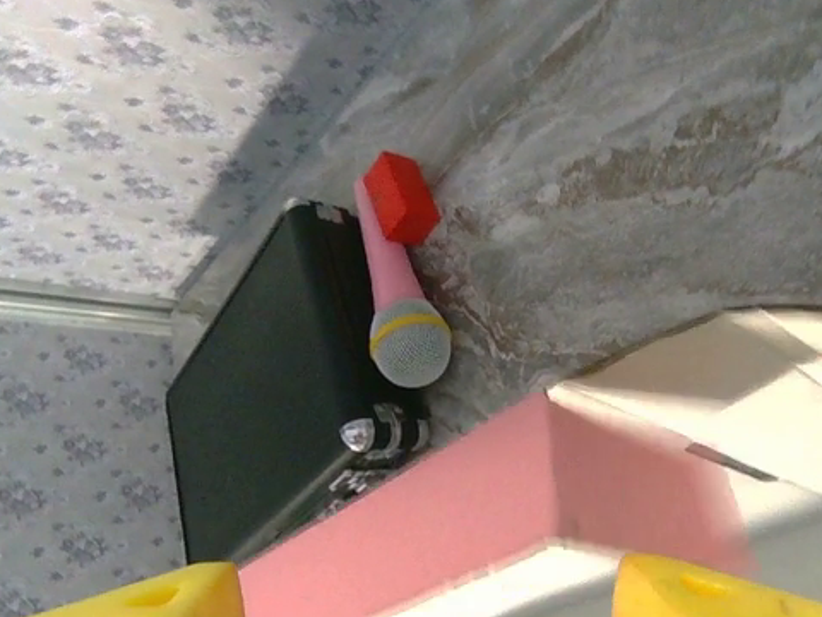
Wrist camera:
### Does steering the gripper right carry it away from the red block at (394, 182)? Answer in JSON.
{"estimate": true}

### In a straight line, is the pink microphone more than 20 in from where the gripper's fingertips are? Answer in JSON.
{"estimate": false}

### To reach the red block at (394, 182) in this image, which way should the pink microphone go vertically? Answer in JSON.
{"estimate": "up"}

